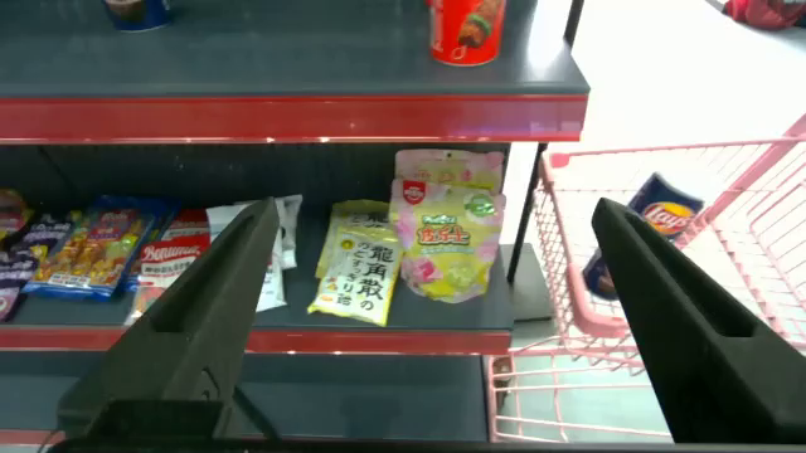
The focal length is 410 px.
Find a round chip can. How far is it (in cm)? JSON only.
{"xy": [466, 19], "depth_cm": 35.5}
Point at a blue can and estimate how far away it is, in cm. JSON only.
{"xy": [664, 205], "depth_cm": 45.9}
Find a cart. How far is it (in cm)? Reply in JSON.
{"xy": [581, 394], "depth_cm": 107.7}
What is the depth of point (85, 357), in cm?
105.0
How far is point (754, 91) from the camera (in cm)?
218.9
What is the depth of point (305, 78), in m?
0.38
